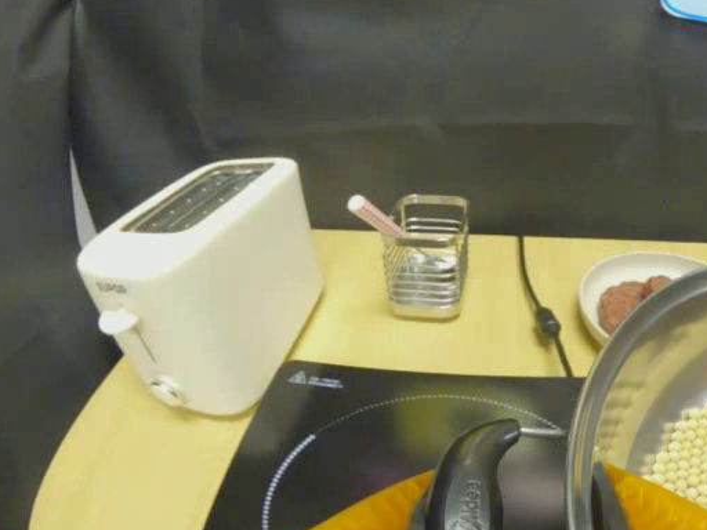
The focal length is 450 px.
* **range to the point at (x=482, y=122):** 21.3 in
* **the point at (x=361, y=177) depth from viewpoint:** 25.1 in
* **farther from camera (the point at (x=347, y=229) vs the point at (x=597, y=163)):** The point at (x=347, y=229)
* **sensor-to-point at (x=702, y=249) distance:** 18.8 in
